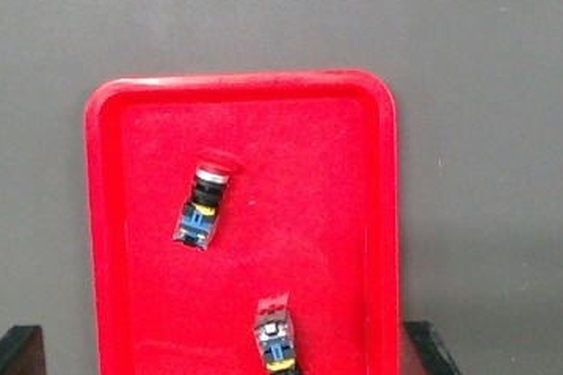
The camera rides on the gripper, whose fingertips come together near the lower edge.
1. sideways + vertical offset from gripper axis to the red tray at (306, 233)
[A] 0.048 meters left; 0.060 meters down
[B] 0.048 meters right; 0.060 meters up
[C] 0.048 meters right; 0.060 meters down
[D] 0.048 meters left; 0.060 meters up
[C]
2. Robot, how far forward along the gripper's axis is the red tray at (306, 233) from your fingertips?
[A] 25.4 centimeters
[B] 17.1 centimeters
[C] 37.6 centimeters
[C]
